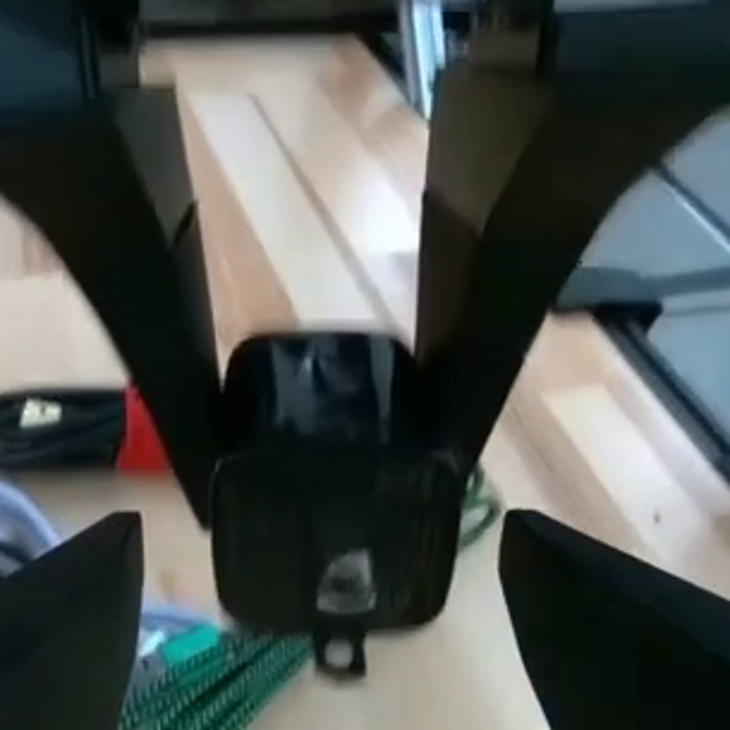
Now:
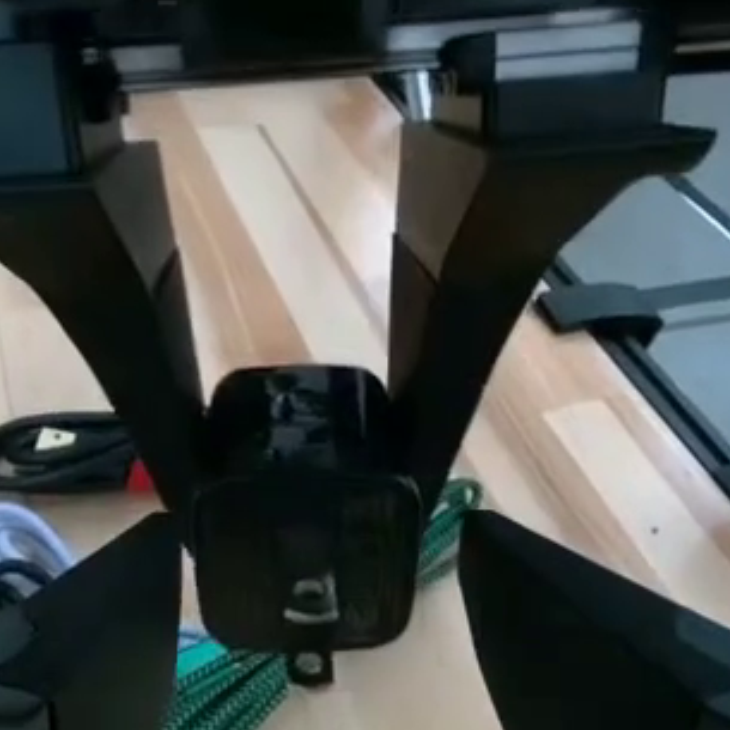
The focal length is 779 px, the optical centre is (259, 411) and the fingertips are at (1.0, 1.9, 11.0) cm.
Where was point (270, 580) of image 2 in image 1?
[298, 560]
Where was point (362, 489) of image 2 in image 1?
[398, 463]
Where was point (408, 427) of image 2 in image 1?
[435, 399]
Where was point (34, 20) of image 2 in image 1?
out of view
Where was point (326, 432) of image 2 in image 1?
[355, 396]
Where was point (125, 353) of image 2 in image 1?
[140, 307]
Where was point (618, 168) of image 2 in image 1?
[699, 103]
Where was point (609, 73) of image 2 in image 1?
[683, 0]
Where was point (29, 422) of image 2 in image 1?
[13, 397]
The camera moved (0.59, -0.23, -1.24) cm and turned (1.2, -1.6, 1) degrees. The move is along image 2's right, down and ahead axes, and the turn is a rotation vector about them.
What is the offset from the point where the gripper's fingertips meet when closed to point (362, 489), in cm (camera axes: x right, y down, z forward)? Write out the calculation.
Same point in image 1: (398, 463)
Lens distortion: small
With the camera's turn undone = (398, 463) rotated by (-1.2, 1.6, -1) degrees = (422, 477)
Parallax in x = 422 − 362 = 60 px
Pixels from centre = 422 − 259 = 163 px
Depth = (focal length × move right − pixels from centre × move ahead) ÷ parallax = (779 × 0.59 − 163 × (-1.24)) ÷ 60 = (459.61 − (-202.12)) ÷ 60 = 661.73 ÷ 60 = 11.0 cm
Right of the camera = (x − centre x) × depth ÷ focal length = (362 − 259) × 11.0 ÷ 779 = 1.5 cm
Down from the camera = (y − centre y) × depth ÷ focal length = (489 − 411) × 11.0 ÷ 779 = 1.1 cm
From the fingertips = (right, down, depth) − fingertips = (1.5, 1.1, 11.0) − (1.0, 1.9, 11.0) = (0.5, -0.8, 0.0) cm
Between the fingers? yes
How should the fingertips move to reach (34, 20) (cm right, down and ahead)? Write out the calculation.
Same point in image 1: out of view, so can't triangulate
Estimated depth ≈ 9.1 cm
Right of the camera = (x − centre x) × depth ÷ focal length = (34 − 259) × 9.1 ÷ 779 = -2.6 cm
Down from the camera = (y − centre y) × depth ÷ focal length = (20 − 411) × 9.1 ÷ 779 = -4.6 cm
From the fingertips = (right, down, depth) − fingertips = (-2.6, -4.6, 9.1) − (1.0, 1.9, 11.0) = (-3.6, -6.5, -1.9) cm
Between the fingers? no
